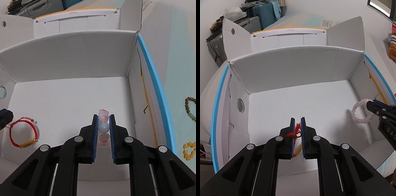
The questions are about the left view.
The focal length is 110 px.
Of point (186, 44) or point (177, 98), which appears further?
point (186, 44)

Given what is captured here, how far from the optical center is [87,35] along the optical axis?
15.9 cm

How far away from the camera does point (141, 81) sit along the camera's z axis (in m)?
0.157

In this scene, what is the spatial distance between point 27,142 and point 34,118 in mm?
57

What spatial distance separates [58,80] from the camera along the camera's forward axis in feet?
0.852

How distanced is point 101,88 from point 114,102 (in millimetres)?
44

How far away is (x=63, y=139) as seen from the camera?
19.6cm

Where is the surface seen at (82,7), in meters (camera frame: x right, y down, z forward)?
(-0.116, -0.586, 0.539)

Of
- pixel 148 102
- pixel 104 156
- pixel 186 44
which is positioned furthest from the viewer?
pixel 186 44

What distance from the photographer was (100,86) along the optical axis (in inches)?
9.58

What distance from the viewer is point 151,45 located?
1.047ft

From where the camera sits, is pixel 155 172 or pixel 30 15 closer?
pixel 155 172

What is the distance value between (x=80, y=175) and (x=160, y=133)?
15.6 centimetres

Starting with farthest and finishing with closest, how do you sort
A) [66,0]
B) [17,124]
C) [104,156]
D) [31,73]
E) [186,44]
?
[66,0]
[186,44]
[31,73]
[17,124]
[104,156]

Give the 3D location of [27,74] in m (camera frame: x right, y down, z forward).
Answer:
(-0.183, -0.057, 0.240)

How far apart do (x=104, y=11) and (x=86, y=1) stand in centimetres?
53.8

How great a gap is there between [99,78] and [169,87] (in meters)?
0.177

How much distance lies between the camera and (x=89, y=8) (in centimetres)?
30.6

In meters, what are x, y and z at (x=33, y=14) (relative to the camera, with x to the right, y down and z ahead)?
(-0.432, -0.522, 0.461)

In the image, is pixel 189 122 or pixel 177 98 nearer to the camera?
pixel 189 122

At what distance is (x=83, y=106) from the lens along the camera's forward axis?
0.224 metres

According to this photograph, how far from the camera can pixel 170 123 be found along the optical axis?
86 mm

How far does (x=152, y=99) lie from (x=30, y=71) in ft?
0.870
